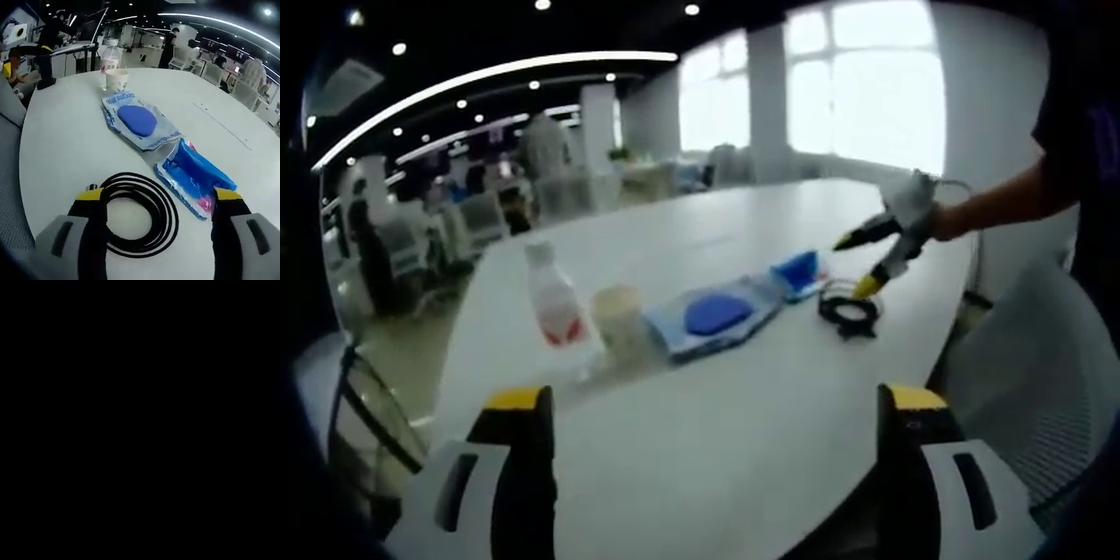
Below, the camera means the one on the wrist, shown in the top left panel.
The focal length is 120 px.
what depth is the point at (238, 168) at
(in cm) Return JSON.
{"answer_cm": 22.9}
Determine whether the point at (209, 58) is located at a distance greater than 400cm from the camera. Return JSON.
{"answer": false}
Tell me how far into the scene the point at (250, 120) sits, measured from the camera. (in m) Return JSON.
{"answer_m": 0.472}
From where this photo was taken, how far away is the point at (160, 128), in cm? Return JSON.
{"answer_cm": 27.5}
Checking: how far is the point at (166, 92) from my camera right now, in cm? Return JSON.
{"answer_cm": 45.8}
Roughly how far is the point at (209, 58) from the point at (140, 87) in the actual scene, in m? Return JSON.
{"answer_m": 3.370}
